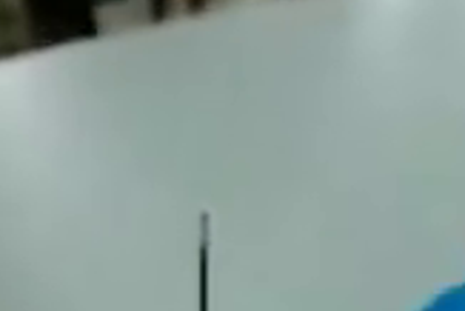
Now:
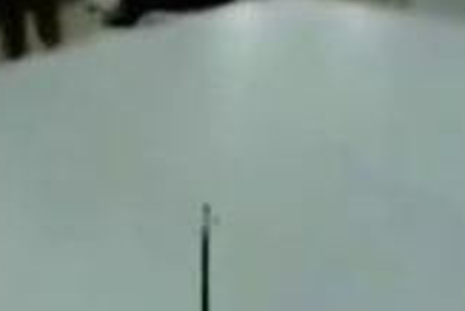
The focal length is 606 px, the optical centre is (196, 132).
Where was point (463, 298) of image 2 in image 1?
out of view
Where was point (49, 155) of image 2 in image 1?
[231, 109]
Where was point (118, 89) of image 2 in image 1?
[289, 52]
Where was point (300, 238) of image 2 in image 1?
[463, 205]
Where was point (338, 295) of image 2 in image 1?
out of view
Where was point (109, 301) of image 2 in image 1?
[298, 244]
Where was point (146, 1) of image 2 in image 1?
out of view
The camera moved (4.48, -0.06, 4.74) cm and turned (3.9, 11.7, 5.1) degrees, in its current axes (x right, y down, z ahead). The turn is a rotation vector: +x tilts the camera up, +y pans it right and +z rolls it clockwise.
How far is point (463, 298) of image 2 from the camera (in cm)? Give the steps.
In image 1: out of view, so can't triangulate
Depth by eye ≈ 32.0 cm
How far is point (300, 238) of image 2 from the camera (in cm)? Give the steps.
In image 1: (463, 205)
Lens distortion: too large to triangulate
Depth by eye ≈ 39.0 cm
